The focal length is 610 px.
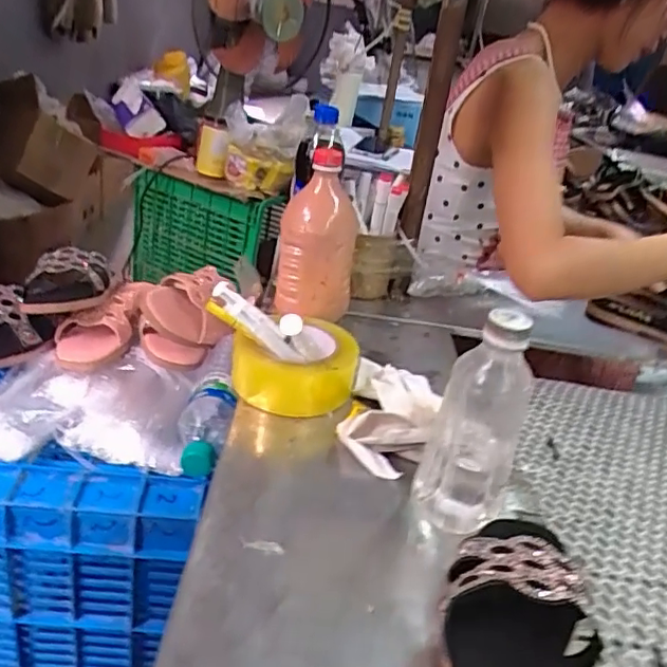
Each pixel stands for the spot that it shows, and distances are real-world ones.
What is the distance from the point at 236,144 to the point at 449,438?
1.21 metres

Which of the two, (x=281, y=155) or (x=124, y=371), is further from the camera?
(x=281, y=155)

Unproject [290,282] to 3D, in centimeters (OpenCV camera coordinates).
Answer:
(-4.9, -5.8, 69.8)

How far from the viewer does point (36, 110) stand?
2.20 m

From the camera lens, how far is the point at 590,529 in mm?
546

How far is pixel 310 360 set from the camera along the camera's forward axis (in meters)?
0.58

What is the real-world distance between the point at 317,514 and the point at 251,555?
0.07 metres

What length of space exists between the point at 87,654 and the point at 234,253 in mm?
1079

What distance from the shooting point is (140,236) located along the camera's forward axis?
1.77 meters

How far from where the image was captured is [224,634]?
37.2 centimetres

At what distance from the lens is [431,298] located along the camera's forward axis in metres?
0.86

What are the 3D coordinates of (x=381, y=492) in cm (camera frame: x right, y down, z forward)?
(4.0, 13.2, 51.2)

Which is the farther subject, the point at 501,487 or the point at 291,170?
the point at 291,170

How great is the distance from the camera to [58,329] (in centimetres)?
77.1

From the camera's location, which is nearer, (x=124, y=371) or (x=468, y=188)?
(x=124, y=371)

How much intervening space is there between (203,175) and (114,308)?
2.820 feet

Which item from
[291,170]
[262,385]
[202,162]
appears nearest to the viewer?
[262,385]

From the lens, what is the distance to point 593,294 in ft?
2.45

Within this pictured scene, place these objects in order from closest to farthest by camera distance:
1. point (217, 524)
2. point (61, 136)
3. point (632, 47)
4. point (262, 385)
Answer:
point (217, 524)
point (262, 385)
point (632, 47)
point (61, 136)

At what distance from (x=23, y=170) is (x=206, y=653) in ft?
7.46

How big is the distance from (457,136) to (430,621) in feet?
2.34

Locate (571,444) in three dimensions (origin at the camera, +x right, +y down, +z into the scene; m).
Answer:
(0.259, 0.121, 0.668)

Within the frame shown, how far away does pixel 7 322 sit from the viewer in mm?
748
